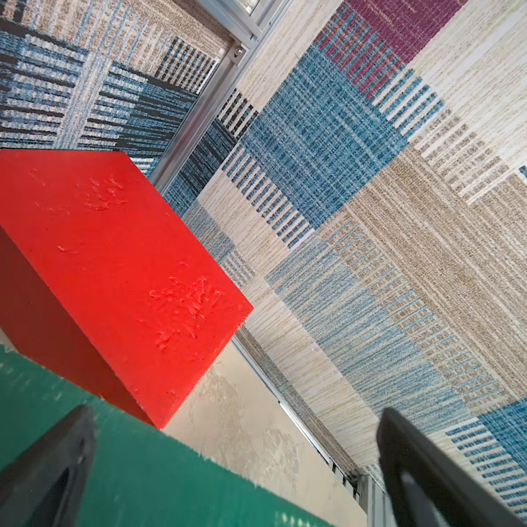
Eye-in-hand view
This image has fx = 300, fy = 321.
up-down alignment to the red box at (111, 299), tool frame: down 9.0 cm
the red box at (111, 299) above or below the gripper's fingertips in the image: above
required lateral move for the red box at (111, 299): left
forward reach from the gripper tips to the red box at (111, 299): 19.4 cm
